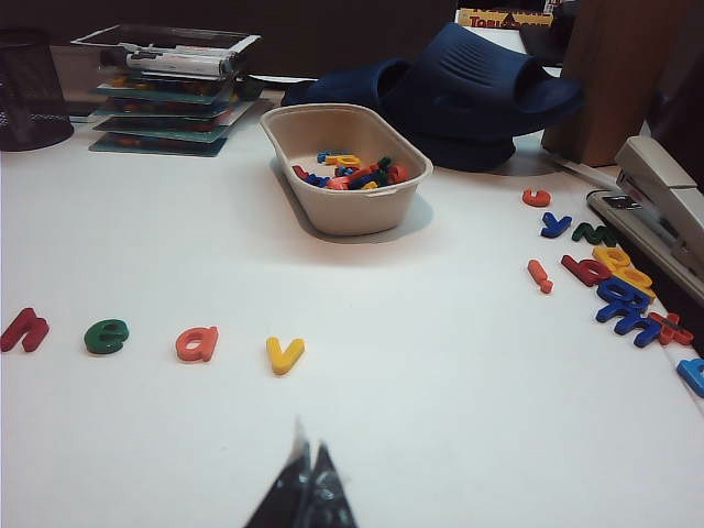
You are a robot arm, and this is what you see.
In this image, the depth of the green letter at pixel (106,336) is roughly 29 cm.
In this image, the depth of the stapler at pixel (660,198) is roughly 37 cm.
Of the spot at pixel (579,286) and the spot at pixel (133,202), the one sitting further away is the spot at pixel (133,202).
The spot at pixel (585,498) appears at a camera distance of 22 cm.
